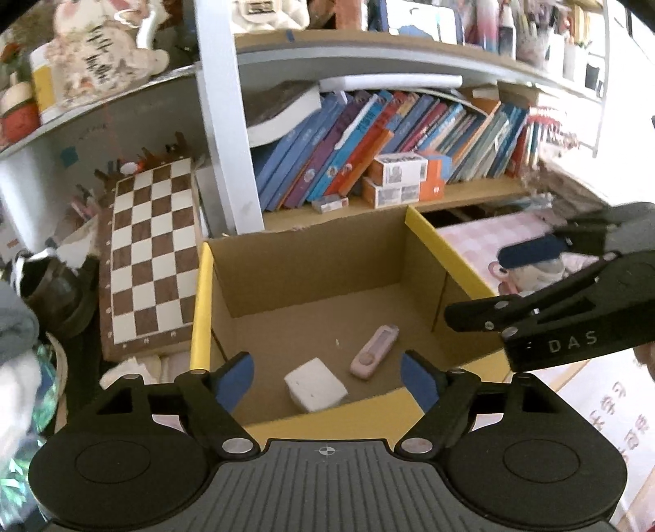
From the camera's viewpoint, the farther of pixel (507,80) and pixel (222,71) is pixel (507,80).
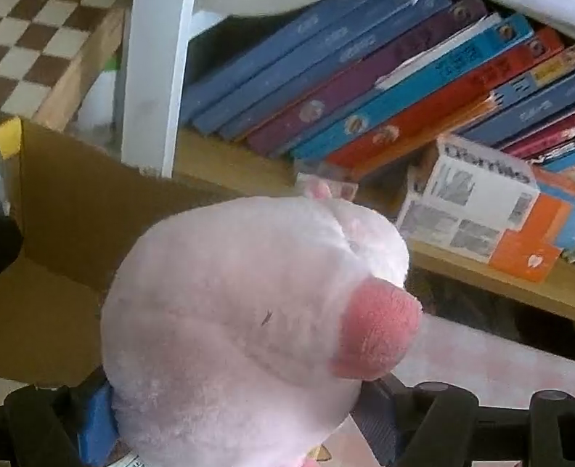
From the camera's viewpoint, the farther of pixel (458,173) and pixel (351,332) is pixel (458,173).
